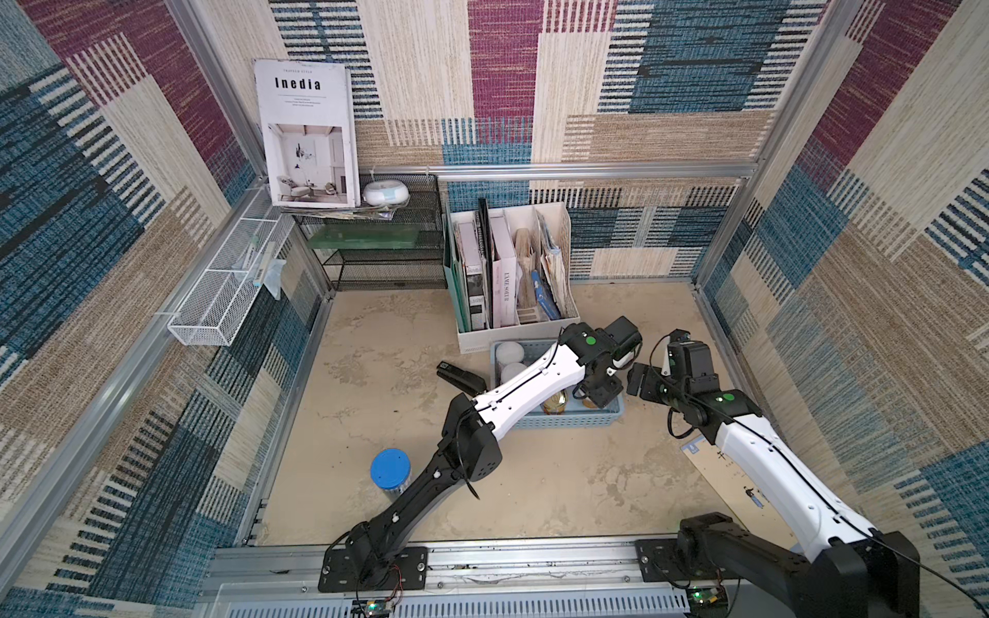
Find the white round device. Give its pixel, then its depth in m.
(377, 192), 0.896 m
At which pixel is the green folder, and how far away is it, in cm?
(456, 274), 86.7 cm
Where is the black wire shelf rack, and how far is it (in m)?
(402, 252), 1.180 m
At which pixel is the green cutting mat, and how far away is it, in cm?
(332, 236), 99.4 cm
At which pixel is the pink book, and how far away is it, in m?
(503, 245), 0.964 m
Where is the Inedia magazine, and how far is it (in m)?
(311, 125), 0.782 m
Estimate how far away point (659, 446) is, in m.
0.904
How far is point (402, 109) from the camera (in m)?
0.854
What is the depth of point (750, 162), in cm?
96.3
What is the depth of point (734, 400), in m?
0.579
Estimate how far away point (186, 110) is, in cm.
72.3
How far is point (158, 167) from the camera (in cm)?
65.7
